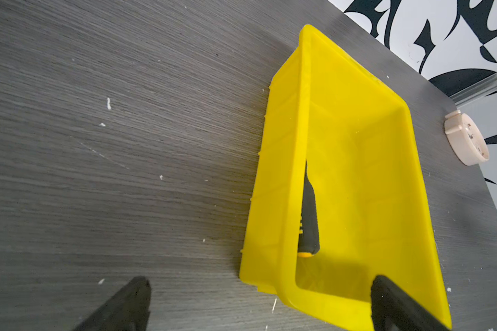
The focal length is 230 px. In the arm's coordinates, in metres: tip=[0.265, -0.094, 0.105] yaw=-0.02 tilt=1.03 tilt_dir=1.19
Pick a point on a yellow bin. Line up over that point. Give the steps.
Yellow bin: at (339, 126)
Going straight down, the gripper lands at: (185, 291)
Error right in the image ≈ 0.189 m
Error up in the image ≈ 0.191 m
Image right, in the arm's axes = (cos(yaw), sin(yaw)) = (cos(-0.02), sin(-0.02)) = (1.000, -0.020)
Image up, in the arm's axes = (-sin(yaw), cos(yaw)) = (0.020, 1.000)
Move = error right × image right + error up × image up = 0.189 × (1.000, -0.020) + 0.191 × (0.020, 1.000) = (0.193, 0.187) m
Goal = tip + move = (0.265, -0.094) + (0.193, 0.187) = (0.458, 0.093) m
Length of the move = √(0.193² + 0.187²) = 0.269 m
Lined up to begin with (within 0.02 m)? 0.269 ≥ 0.02, so no
